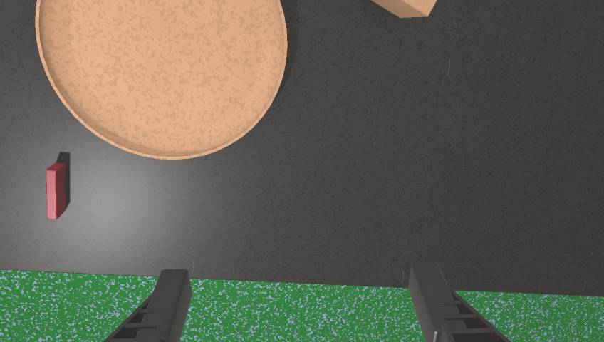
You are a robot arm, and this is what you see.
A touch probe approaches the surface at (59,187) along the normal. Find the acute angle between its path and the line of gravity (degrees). 89
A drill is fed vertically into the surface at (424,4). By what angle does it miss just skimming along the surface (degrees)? 90
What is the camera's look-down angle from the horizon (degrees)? 71
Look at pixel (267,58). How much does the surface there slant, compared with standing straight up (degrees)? 64
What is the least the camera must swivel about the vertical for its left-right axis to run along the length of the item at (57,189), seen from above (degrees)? 82
